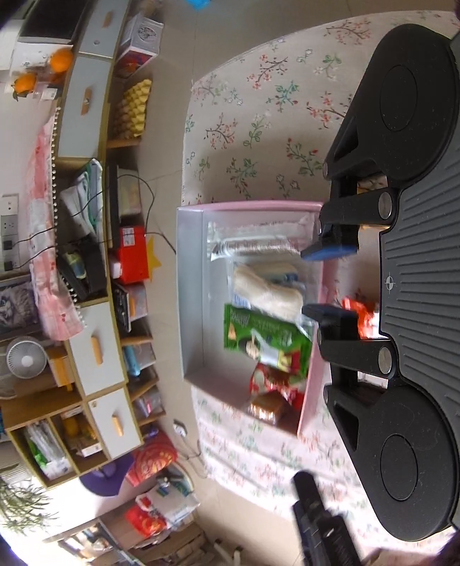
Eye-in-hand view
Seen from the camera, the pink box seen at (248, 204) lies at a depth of 0.262 meters.
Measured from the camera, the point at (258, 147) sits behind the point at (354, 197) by 0.211 meters.
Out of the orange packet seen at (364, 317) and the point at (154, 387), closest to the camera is the orange packet seen at (364, 317).
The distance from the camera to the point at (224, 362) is 0.372 meters.
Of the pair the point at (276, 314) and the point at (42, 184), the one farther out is the point at (42, 184).
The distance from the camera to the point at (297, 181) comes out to 0.260 meters.
